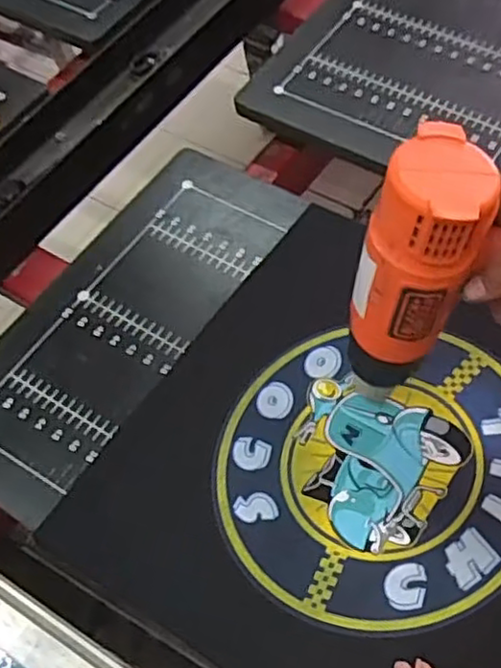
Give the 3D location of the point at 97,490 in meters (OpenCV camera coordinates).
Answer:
(-0.126, 0.134, 0.560)

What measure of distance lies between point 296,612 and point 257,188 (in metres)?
0.438

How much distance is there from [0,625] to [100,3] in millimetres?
792

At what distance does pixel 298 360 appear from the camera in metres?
0.592

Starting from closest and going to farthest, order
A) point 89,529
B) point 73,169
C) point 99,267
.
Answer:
point 89,529 < point 99,267 < point 73,169

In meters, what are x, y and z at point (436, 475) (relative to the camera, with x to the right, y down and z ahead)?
(0.149, 0.113, 0.504)

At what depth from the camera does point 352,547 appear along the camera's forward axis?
483 millimetres

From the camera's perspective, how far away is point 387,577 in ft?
1.517

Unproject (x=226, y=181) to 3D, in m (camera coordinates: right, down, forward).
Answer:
(-0.018, -0.147, 0.739)

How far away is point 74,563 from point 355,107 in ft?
1.808

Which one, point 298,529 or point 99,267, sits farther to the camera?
point 99,267

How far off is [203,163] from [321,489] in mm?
391

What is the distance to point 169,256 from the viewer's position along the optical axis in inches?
27.18

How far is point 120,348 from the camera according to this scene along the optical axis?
637mm

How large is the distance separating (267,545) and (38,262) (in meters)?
0.403

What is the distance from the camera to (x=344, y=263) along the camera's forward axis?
0.650m

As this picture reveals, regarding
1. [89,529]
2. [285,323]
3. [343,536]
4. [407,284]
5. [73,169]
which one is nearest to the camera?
[407,284]

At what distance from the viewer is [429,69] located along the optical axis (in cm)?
78.6

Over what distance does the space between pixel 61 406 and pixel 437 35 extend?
23.21 inches

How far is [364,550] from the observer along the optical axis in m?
0.479

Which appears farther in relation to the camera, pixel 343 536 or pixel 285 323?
pixel 285 323

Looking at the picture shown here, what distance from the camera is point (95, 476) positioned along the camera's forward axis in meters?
0.568

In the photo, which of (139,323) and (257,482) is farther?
(139,323)
